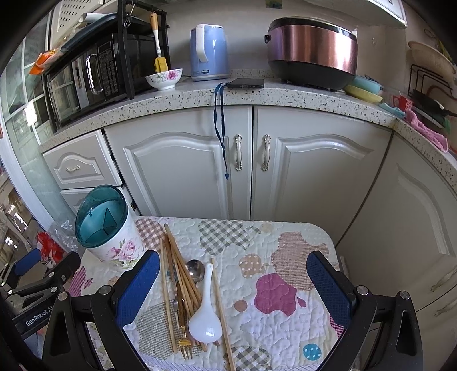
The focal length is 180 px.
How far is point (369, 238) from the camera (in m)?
0.510
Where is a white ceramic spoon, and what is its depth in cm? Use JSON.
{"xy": [205, 329], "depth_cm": 20.9}
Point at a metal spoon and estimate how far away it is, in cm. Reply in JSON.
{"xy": [196, 268], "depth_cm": 29.3}
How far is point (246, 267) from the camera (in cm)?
31.0
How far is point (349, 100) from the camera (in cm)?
30.6
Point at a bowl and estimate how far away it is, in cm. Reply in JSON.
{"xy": [165, 80], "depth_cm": 42.1}
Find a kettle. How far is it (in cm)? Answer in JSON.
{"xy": [207, 64], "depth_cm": 50.4}
